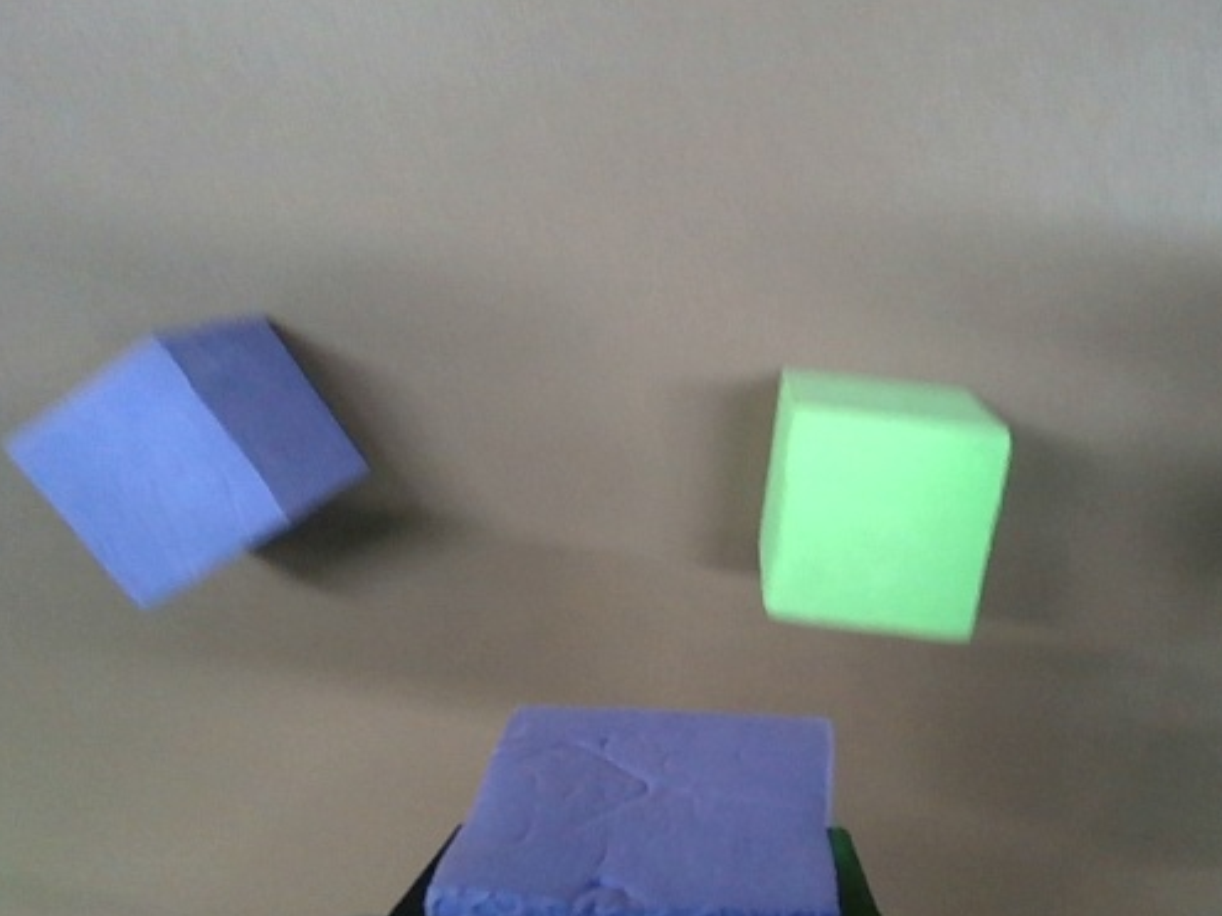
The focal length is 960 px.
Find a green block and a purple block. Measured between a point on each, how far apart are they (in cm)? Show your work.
Green block: pixel (887, 470), depth ≈ 25.7 cm
Purple block: pixel (201, 443), depth ≈ 26.5 cm
Difference across the image ≈ 19.0 cm
Depth difference = 26.5 − 25.7 = 0.8 cm
Distance = √(difference across the image² + depth difference²) = √(19.0² + 0.8²) = 19.0 cm
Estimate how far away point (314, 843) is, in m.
0.38
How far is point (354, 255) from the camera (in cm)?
30.5
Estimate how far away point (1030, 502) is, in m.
0.32
